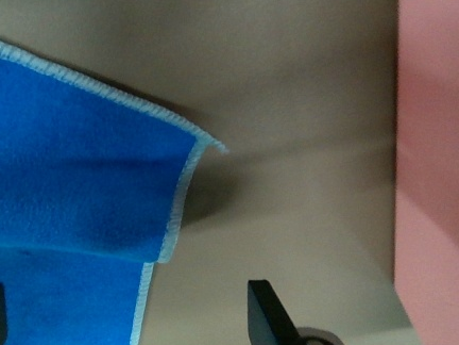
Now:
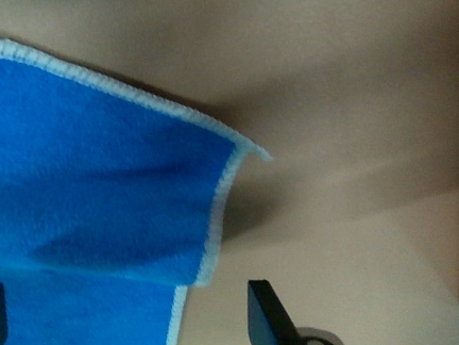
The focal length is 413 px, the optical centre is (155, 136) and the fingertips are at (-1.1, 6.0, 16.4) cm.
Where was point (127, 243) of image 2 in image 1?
[98, 224]
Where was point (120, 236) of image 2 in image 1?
[92, 218]
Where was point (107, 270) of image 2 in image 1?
[80, 248]
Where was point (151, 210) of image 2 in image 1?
[120, 195]
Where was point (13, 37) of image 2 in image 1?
out of view
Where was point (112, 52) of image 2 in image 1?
[89, 53]
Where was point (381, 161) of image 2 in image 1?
[323, 157]
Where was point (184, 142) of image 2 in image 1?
[151, 135]
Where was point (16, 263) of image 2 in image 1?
out of view
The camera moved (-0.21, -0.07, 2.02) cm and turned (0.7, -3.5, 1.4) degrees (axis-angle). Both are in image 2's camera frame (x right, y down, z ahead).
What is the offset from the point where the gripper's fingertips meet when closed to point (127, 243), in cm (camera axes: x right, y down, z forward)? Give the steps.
Same point in image 1: (98, 224)
Lens distortion: small, but the parallax is too slight for a reliable depth
Estimated depth ≈ 16.4 cm
Right of the camera = (x − centre x) × depth / focal length = (127 − 155) × 16.4 / 413 = -1.1 cm
Down from the camera = (y − centre y) × depth / focal length = (243 − 136) × 16.4 / 413 = 4.2 cm
Offset = (right, down, depth) − fingertips = (-1.1, 4.2, 16.4) − (-1.1, 6.0, 16.4) = (0.0, -1.8, 0.0) cm
Between the fingers? maybe
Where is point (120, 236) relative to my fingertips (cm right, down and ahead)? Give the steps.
Same point in image 1: (92, 218)
Lens distortion: small
With the camera's turn undone = (92, 218) rotated by (-0.7, 3.5, -1.4) degrees = (120, 224)
Parallax in y = 224 − 236 = -12 px
Pixels from centre = 224 − 136 = 88 px
Depth = (focal length × move down − pixels from centre × move ahead) / parallax = (413 × (-0.07) − 88 × 2.02) / (-12) = (-28.91 − 177.76) / (-12) = -206.67 / (-12) = 17.2 cm
Right of the camera = (x − centre x) × depth / focal length = (120 − 155) × 17.2 / 413 = -1.5 cm
Down from the camera = (y − centre y) × depth / focal length = (236 − 136) × 17.2 / 413 = 4.2 cm
Offset = (right, down, depth) − fingertips = (-1.5, 4.2, 17.2) − (-1.1, 6.0, 16.4) = (-0.4, -1.8, 0.8) cm
Between the fingers? maybe
